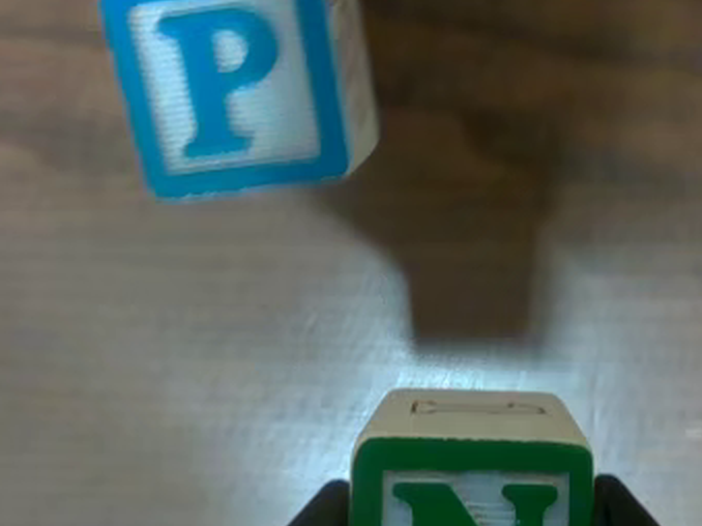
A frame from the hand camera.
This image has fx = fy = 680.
In this image, which is closer: pixel (616, 448) or pixel (599, 502)?
=> pixel (599, 502)
Pixel (334, 232): less than 10 cm from camera?
=> no
Give the 3D distance separating pixel (102, 363) and pixel (334, 232). Report lengths in cm. Just the number.
=> 5.6
How far does pixel (560, 417) lie from the point of view of this shot? Report lengths in cm. Just the number.
=> 9.1
